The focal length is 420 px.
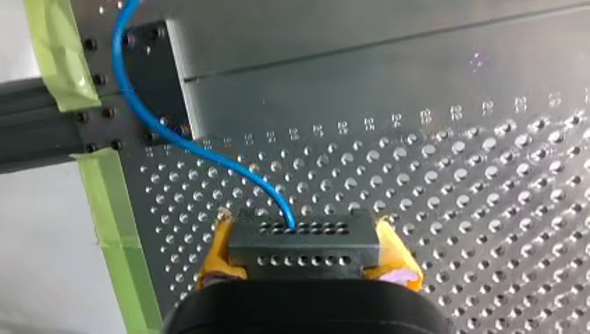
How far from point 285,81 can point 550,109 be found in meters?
0.182

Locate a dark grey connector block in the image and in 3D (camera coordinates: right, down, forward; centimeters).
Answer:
[304,244], at (0.2, 1.7, 10.9)

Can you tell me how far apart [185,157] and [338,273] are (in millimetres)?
284

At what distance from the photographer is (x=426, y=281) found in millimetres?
330

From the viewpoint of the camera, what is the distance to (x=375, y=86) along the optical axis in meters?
0.302

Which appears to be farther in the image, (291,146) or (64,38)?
(64,38)

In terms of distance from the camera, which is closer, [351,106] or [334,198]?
[351,106]

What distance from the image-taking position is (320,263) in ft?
0.358

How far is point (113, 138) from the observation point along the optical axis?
1.267 feet

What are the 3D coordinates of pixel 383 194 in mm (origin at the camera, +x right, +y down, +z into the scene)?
(66, 12, 321)

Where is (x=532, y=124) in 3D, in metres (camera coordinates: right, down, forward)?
(0.155, -0.036, 0.278)

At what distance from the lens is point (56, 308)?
477 mm

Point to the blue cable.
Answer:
(149, 125)

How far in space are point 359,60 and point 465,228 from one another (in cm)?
14.6

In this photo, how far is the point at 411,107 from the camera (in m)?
0.298

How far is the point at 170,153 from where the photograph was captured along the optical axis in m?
0.371

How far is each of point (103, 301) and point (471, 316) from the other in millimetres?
363

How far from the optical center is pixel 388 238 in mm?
121

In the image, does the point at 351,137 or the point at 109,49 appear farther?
the point at 109,49
